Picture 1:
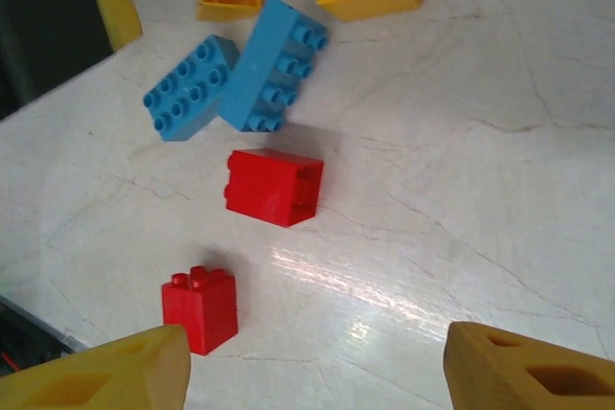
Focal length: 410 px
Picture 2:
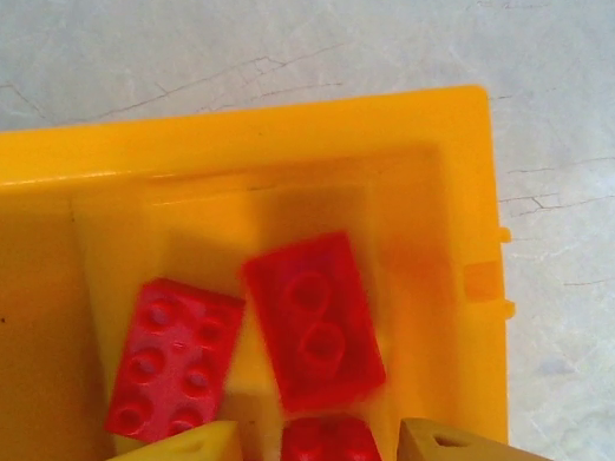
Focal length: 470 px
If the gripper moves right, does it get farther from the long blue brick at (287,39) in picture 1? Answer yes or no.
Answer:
Yes
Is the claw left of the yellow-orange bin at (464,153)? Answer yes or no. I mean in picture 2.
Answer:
Yes
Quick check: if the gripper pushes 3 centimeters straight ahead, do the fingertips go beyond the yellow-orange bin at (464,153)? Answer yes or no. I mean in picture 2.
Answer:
Yes
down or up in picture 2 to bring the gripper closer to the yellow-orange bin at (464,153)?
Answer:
Up
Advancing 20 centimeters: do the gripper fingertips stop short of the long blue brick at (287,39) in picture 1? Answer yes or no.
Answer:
No
